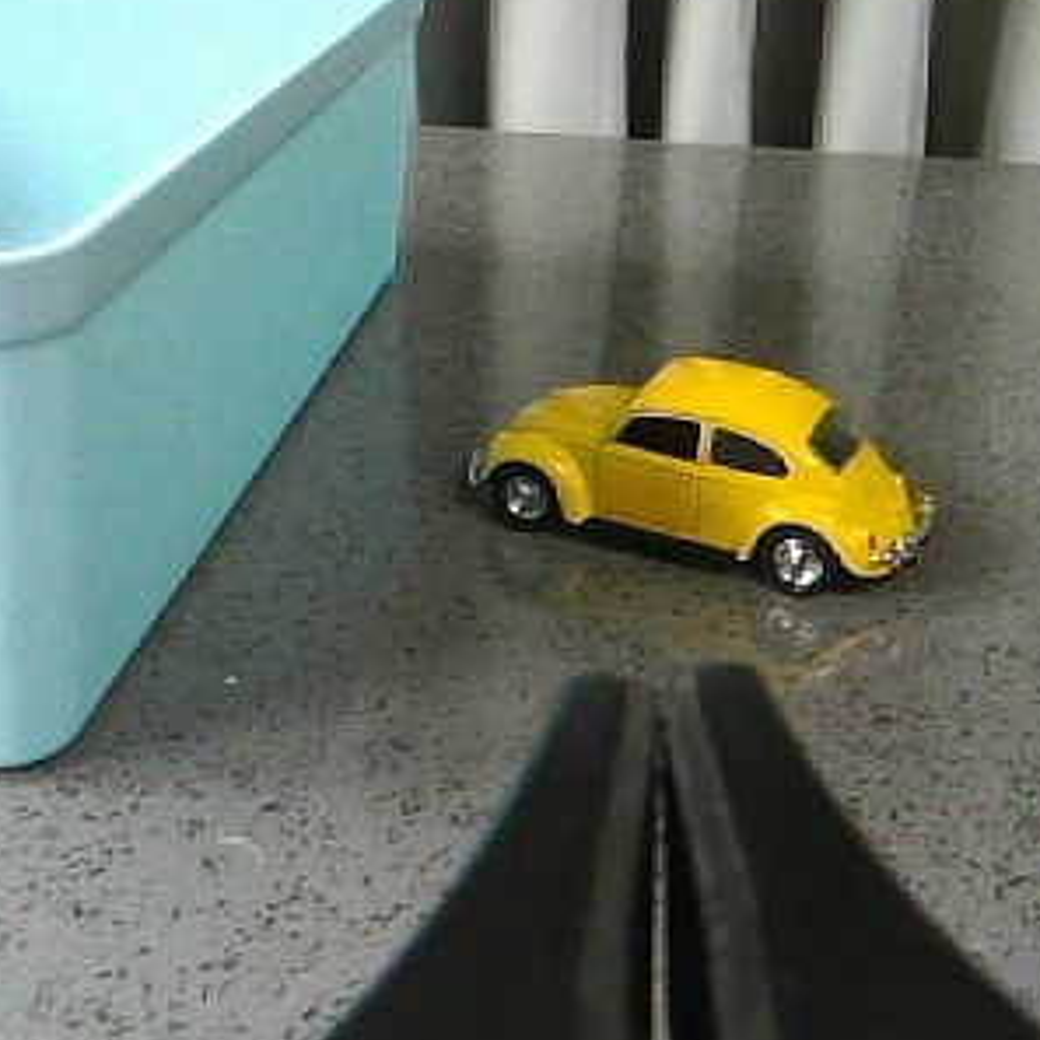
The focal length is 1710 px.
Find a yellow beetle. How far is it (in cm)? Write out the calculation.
Position in the image: (726, 456)
Edge pixels: (515, 417), (930, 517)
Size in the image = √((930 − 515)² + (517 − 417)²) = 427 px
Actual size ≈ 10.7 cm
Distance from the camera = focal length × actual size ÷ size in the image = 1710 × 10.7 ÷ 427 = 42.9 cm
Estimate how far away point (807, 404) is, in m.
0.411
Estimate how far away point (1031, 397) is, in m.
0.521
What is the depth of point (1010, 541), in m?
0.434
